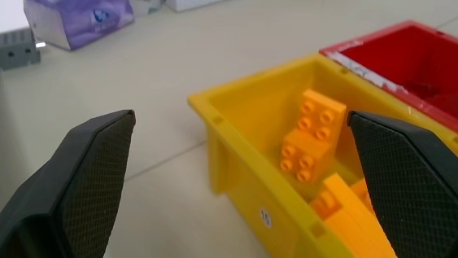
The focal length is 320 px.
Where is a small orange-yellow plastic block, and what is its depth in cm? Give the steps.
Position in the image: (308, 146)
Edge pixels: (297, 178), (330, 99)
Apparent size = sqrt((330 - 297)**2 + (178 - 99)**2) = 86 px
Actual size ~ 6.3 cm
Distance from the camera = focal length * actual size / apparent size = 320 * 6.3 / 86 = 23.4 cm
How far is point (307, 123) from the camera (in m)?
0.241
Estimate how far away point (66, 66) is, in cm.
41.2
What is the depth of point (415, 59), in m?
0.307
